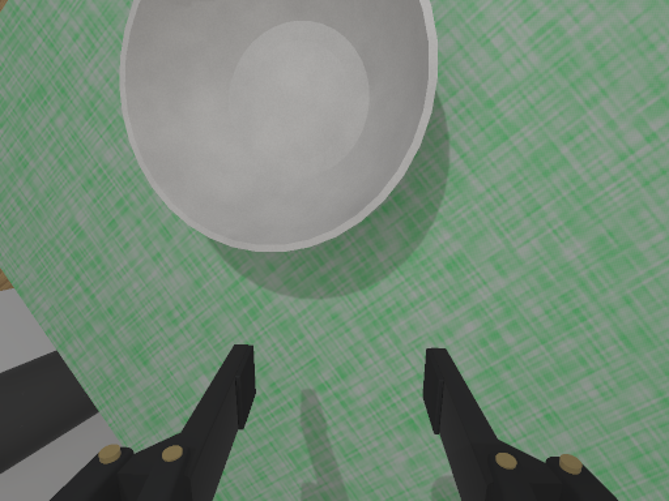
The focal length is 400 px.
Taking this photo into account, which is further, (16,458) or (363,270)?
(16,458)

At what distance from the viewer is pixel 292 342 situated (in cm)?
21.4

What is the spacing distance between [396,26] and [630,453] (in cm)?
20.6

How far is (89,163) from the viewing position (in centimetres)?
23.5

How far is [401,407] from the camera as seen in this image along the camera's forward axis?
0.662 feet

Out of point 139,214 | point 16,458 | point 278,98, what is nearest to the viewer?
point 278,98

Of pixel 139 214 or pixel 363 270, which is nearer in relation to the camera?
pixel 363 270

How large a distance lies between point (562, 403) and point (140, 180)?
24.4 cm

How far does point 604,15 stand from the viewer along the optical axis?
0.155m

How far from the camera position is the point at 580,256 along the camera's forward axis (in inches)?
6.67

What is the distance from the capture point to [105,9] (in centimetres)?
21.7

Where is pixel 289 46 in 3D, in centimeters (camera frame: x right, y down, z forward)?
(-2.1, -9.6, 18.7)

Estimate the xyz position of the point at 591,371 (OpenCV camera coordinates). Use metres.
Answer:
(0.112, 0.053, 0.175)

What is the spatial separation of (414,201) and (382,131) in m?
0.036

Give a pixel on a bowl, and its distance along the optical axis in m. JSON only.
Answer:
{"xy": [276, 111], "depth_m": 0.194}

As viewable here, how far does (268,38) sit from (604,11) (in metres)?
0.140

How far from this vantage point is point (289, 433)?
223 mm

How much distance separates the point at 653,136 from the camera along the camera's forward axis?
0.156 meters
